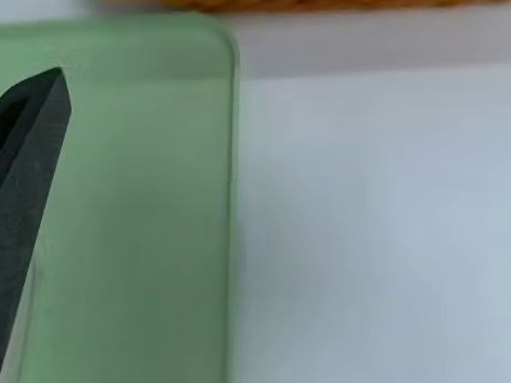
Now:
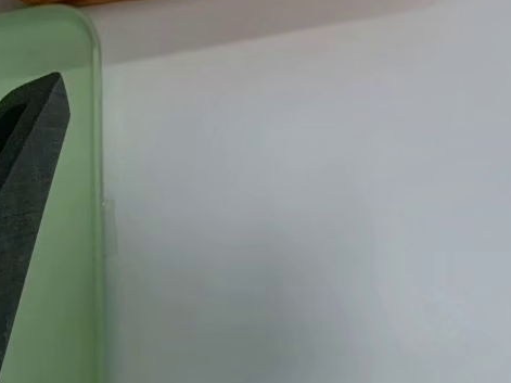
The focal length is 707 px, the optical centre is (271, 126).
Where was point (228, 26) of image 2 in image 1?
[367, 53]
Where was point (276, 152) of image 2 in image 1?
[408, 191]
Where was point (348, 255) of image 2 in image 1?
[475, 307]
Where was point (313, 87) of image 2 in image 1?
[450, 128]
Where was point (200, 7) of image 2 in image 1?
[340, 29]
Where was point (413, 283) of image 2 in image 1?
out of view
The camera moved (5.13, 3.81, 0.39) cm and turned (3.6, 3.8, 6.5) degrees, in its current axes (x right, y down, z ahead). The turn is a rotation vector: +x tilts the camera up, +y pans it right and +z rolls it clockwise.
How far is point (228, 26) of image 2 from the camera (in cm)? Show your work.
In image 1: (367, 53)
Lens distortion: small
Without the rotation = (367, 53) rotated by (-3.6, -3.8, -6.5) degrees = (313, 90)
Parallax in x = 313 - 228 = 85 px
Pixels from centre = 313 - 271 = 42 px
Depth = (focal length × move right - pixels from centre × move ahead) / parallax = (707 × 5.13 - 42 × 0.39) / 85 = (3626.91 - 16.38) / 85 = 3610.53 / 85 = 42.5 cm
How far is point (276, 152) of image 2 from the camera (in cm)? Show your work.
In image 1: (408, 191)
Lens distortion: small
Without the rotation = (408, 191) rotated by (-3.6, -3.8, -6.5) degrees = (370, 222)
Parallax in x = 370 - 276 = 94 px
Pixels from centre = 370 - 271 = 99 px
Depth = (focal length × move right - pixels from centre × move ahead) / parallax = (707 × 5.13 - 99 × 0.39) / 94 = (3626.91 - 38.61) / 94 = 3588.3 / 94 = 38.2 cm
